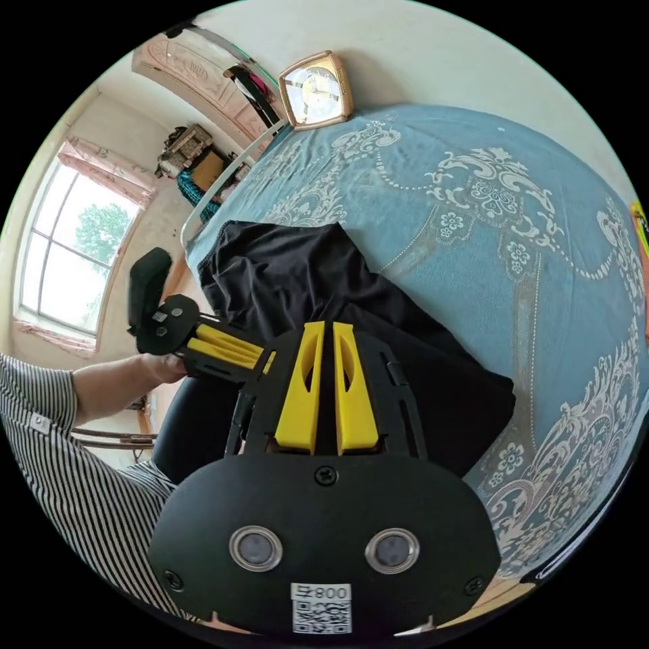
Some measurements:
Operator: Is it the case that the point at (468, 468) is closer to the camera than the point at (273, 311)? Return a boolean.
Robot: true
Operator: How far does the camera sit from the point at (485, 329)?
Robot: 0.194 m
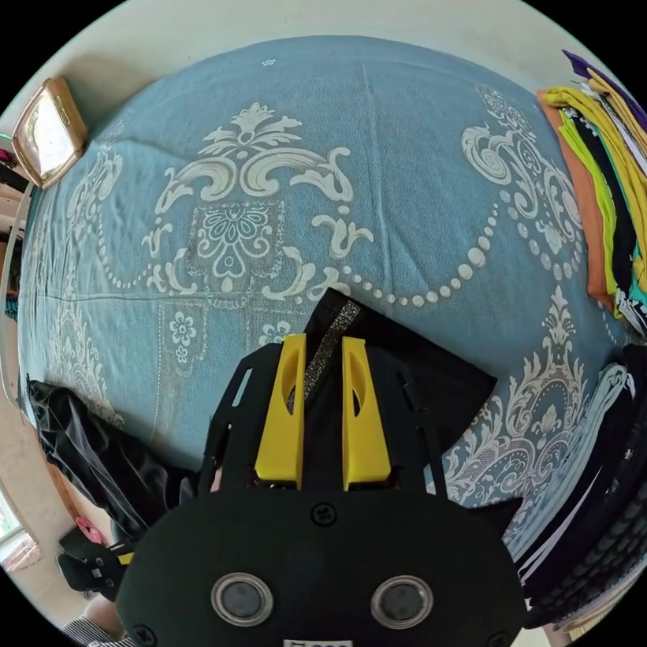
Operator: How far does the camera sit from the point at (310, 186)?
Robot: 0.219 m
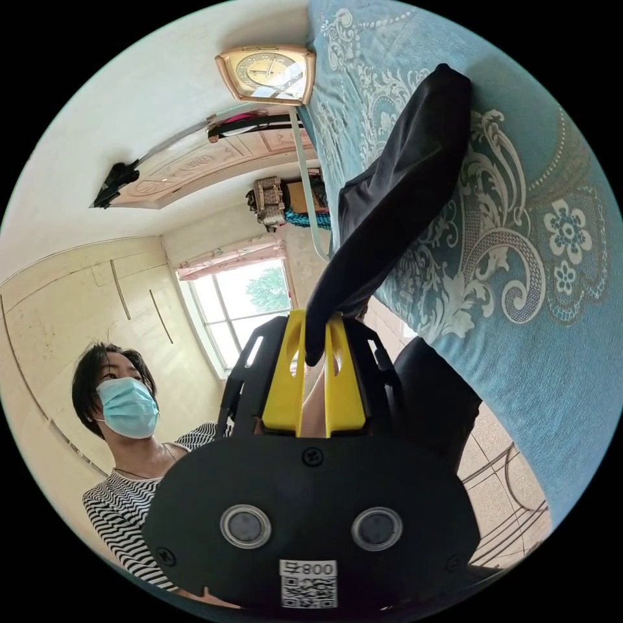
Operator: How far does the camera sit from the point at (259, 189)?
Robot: 1.867 m
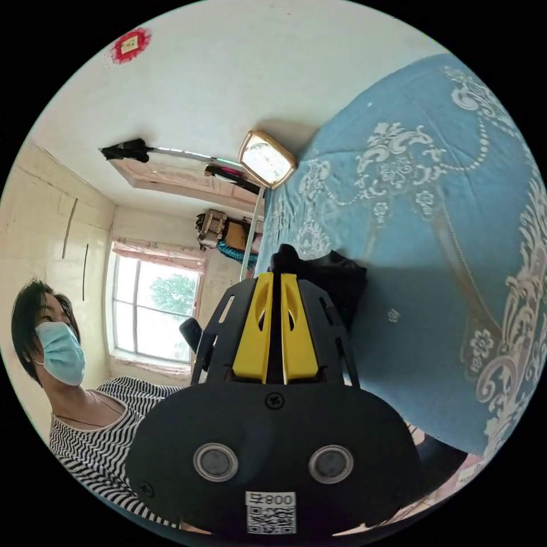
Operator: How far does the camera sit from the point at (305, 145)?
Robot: 0.770 m
